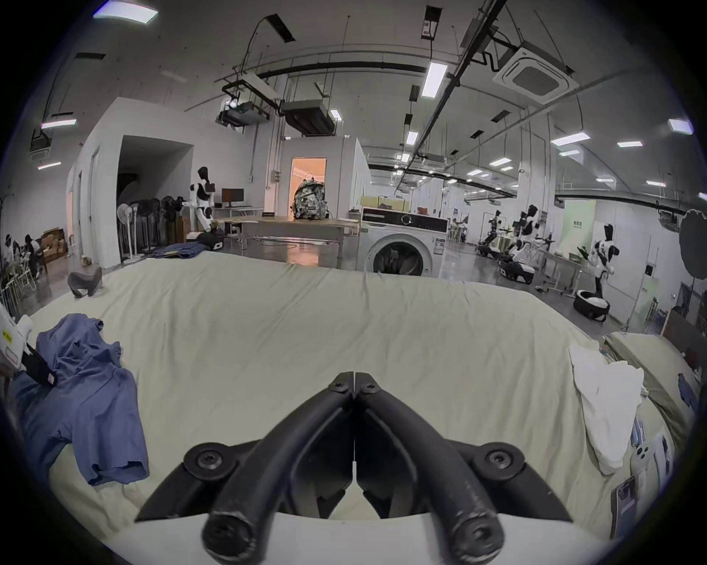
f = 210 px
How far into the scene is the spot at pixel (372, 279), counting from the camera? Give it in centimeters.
76.7
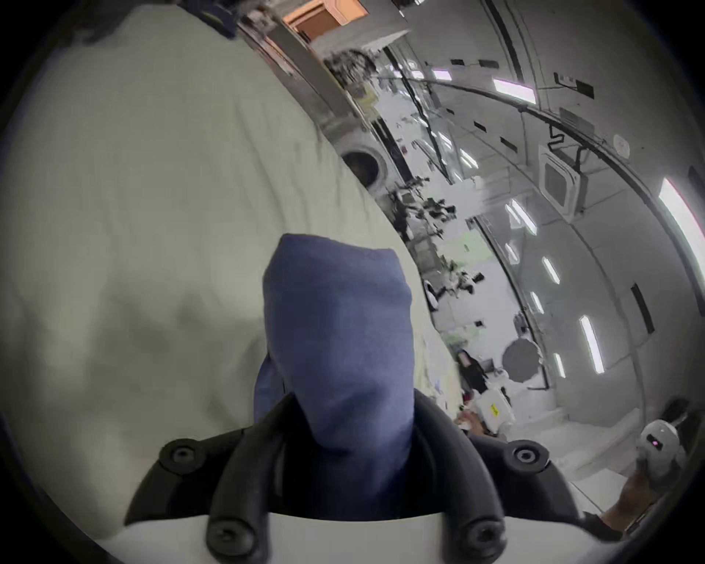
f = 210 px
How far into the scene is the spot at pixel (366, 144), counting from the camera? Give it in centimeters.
121.4
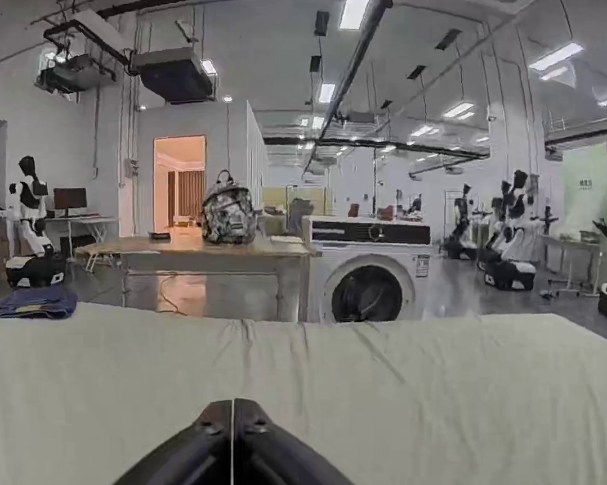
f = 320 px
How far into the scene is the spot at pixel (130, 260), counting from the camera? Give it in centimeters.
124.5
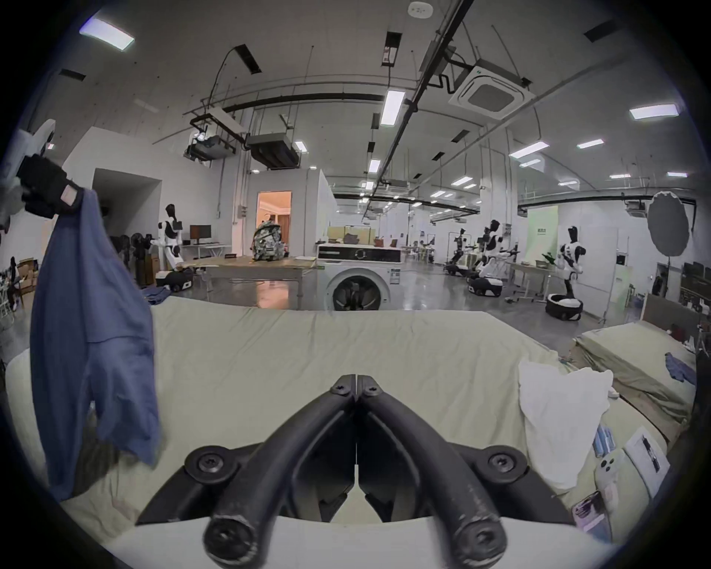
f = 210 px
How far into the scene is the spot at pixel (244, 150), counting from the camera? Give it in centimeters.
472.8
